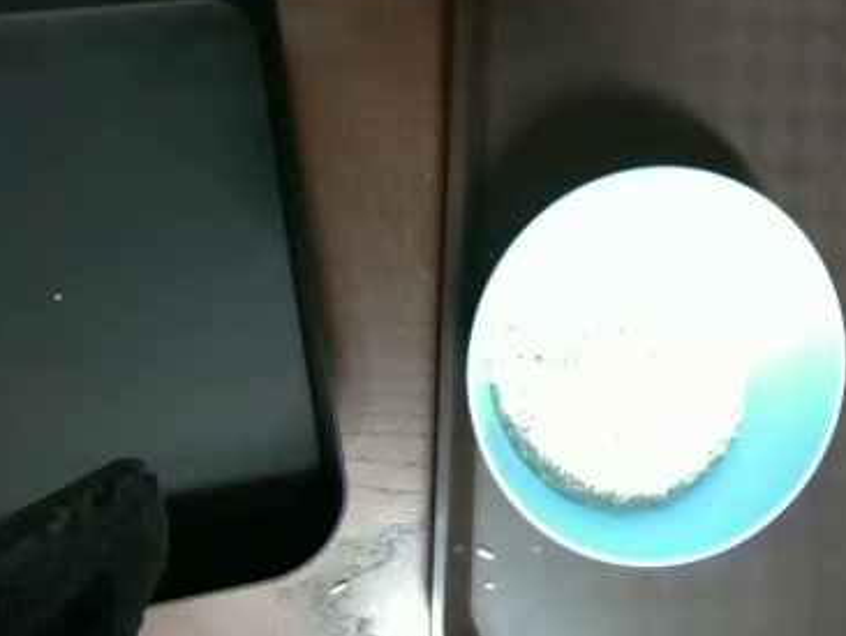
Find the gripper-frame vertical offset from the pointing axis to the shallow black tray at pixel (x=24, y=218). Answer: down 1.0 in
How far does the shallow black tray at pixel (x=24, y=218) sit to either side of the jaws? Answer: left 6.0 in
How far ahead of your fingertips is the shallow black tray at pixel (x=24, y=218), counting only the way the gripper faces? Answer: 5.5 in
